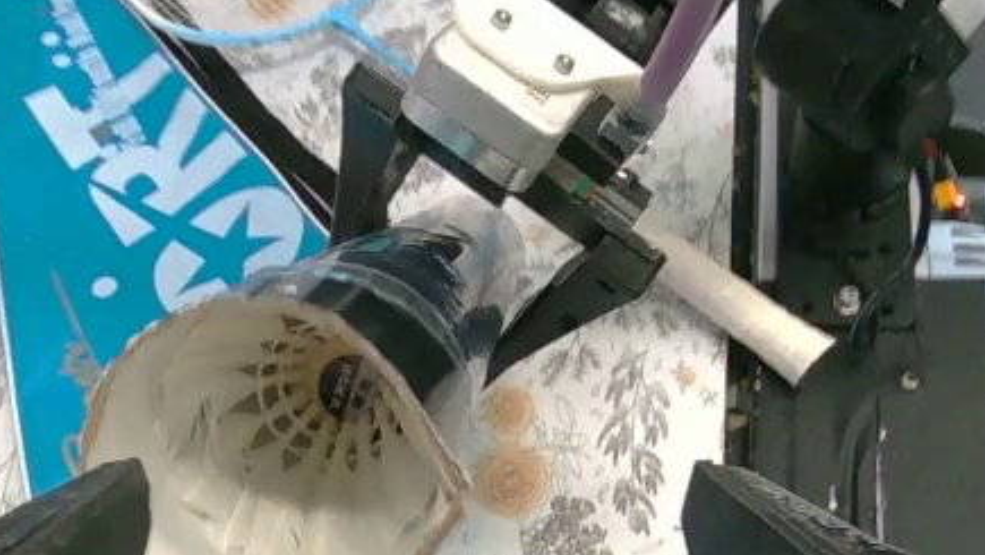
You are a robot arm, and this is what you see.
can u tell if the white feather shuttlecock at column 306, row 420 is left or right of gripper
The white feather shuttlecock at column 306, row 420? left.
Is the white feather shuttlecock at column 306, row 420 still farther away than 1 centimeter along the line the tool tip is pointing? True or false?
True.
